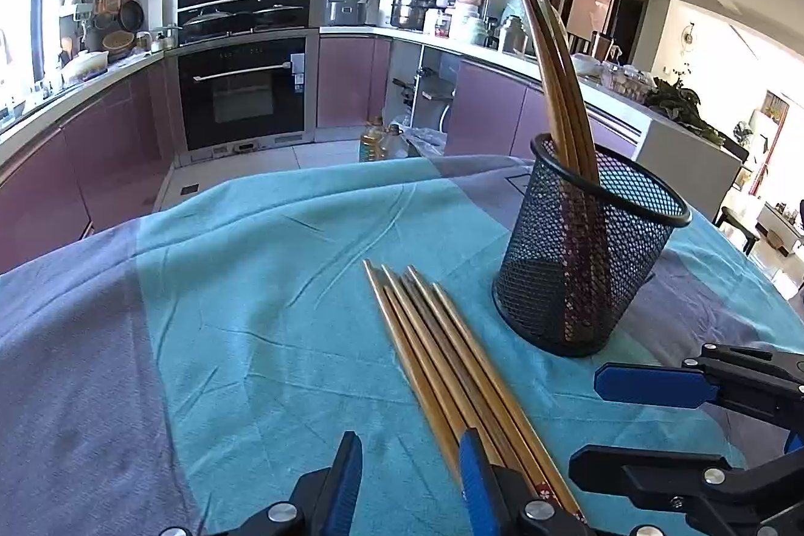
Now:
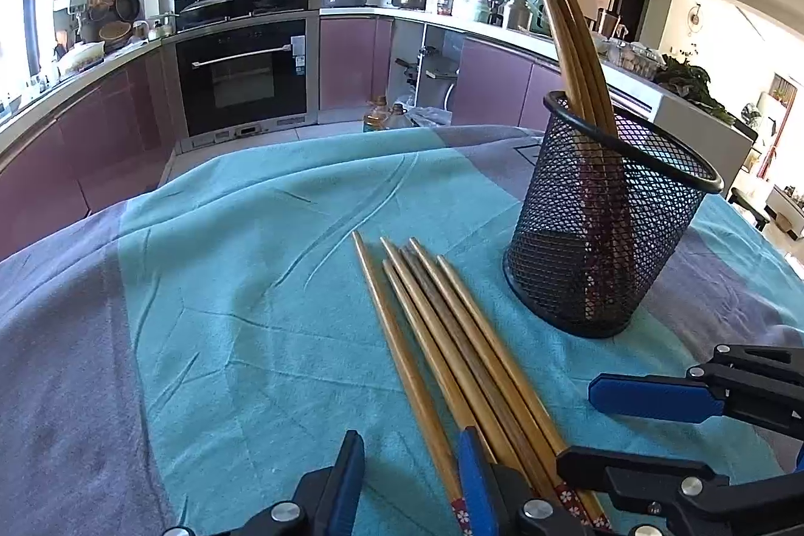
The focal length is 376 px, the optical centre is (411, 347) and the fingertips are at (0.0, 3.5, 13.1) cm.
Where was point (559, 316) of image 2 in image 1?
[541, 337]
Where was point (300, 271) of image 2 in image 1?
[309, 293]
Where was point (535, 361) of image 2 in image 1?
[519, 377]
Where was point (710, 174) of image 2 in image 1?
[682, 210]
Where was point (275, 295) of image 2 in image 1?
[287, 315]
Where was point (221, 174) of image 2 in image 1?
[233, 198]
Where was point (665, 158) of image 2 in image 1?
[640, 196]
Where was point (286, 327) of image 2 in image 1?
[298, 345]
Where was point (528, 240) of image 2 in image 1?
[515, 269]
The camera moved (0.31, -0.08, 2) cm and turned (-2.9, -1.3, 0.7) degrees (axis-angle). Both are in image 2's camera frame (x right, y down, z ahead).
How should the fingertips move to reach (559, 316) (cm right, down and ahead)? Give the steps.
Match in image 1: (541, 337)
Lens distortion: small
With the camera's turn undone = (541, 337) rotated by (2.9, 1.3, -0.7) degrees = (551, 316)
Disparity in x = 551 − 559 = -8 px, too small to triangulate
Estimated depth ≈ 15.5 cm
Right of the camera ≈ 6.5 cm
Down from the camera ≈ -1.4 cm
From the fingertips = (right, down, depth) − fingertips = (6.5, -1.4, 15.5) − (0.0, 3.5, 13.1) = (6.5, -4.9, 2.4) cm
Between the fingers? no
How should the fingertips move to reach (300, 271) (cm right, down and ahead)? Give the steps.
Match in image 1: (309, 293)
Lens distortion: too large to triangulate
Estimated depth ≈ 16.4 cm
Right of the camera ≈ -5.1 cm
Down from the camera ≈ -3.5 cm
From the fingertips = (right, down, depth) − fingertips = (-5.1, -3.5, 16.4) − (0.0, 3.5, 13.1) = (-5.1, -7.0, 3.3) cm
Between the fingers? no
